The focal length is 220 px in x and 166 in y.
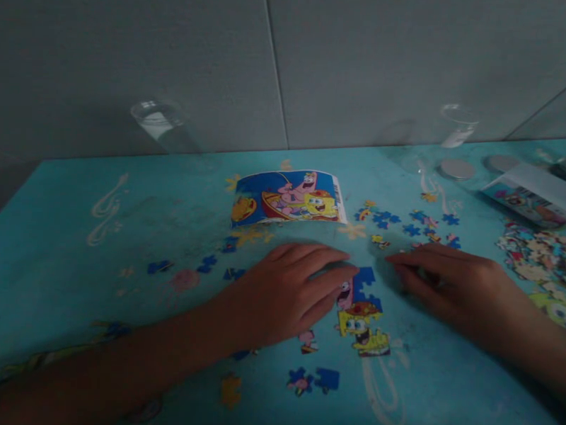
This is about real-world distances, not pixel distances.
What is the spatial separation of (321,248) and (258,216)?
95 millimetres

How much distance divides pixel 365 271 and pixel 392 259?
37mm

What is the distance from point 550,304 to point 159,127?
0.525 metres

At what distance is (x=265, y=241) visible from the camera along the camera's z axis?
0.281 metres

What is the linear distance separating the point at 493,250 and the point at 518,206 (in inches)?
3.26

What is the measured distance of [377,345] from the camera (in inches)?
8.20

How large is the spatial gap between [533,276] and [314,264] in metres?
0.262

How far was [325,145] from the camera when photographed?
0.356m

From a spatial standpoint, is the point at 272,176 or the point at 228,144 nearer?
the point at 272,176

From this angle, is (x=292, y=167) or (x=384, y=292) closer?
(x=384, y=292)

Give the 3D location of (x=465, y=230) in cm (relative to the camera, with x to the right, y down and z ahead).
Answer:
(24.0, 3.3, 25.5)

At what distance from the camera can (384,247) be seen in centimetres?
25.7

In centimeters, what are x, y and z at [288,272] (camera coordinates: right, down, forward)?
(0.7, 7.3, 20.9)

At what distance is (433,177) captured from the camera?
30.6 centimetres

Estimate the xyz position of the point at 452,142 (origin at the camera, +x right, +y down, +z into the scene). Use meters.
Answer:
(0.208, -0.114, 0.234)

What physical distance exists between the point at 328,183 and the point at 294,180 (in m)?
0.048

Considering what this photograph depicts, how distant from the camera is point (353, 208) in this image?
0.292m

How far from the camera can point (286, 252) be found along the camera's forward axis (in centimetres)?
23.5

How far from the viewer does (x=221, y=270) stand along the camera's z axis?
0.267 m

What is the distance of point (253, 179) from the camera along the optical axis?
315mm

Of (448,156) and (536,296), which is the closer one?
(536,296)
